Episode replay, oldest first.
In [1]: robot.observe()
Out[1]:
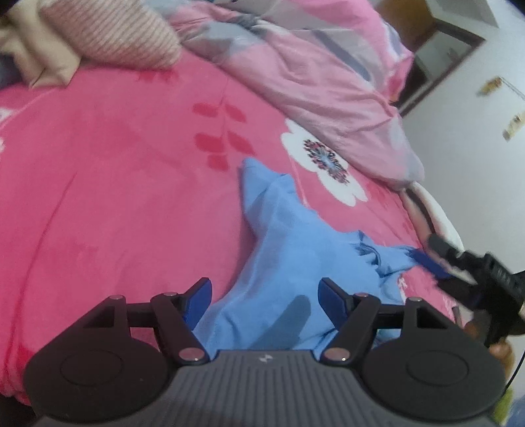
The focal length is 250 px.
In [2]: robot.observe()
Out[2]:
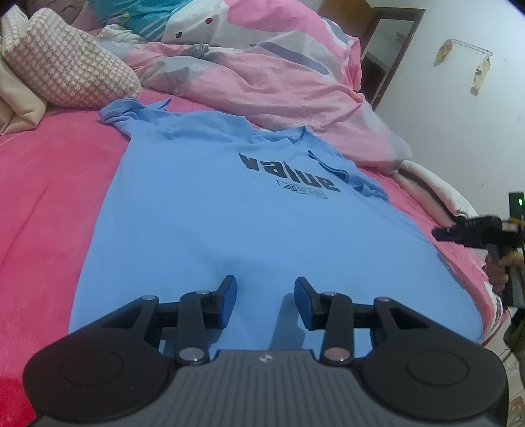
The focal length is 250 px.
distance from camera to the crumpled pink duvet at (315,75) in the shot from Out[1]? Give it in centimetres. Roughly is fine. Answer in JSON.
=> {"result_cm": 56}
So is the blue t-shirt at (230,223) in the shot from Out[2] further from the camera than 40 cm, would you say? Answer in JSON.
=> {"result": false}
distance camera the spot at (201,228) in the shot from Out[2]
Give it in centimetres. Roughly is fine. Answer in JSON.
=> {"result_cm": 19}
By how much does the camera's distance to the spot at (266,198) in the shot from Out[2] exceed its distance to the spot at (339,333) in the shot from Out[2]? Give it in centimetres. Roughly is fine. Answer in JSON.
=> {"result_cm": 21}
